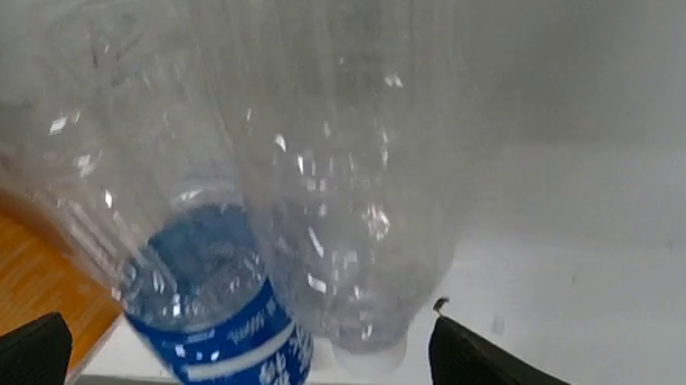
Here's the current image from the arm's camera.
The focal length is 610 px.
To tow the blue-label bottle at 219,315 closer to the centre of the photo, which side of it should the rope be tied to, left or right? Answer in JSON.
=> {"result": "right"}
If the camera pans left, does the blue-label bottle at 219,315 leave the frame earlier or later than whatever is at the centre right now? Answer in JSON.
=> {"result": "later"}
